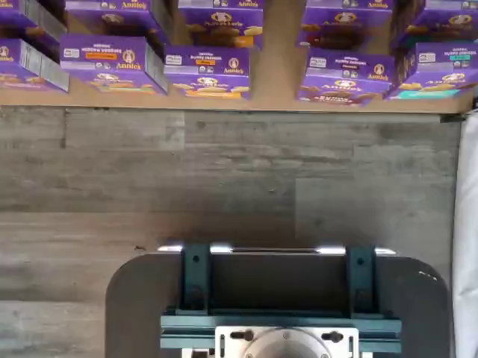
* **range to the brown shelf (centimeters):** 91.2
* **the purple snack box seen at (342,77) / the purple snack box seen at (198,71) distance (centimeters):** 22.9
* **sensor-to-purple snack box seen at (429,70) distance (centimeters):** 71.5
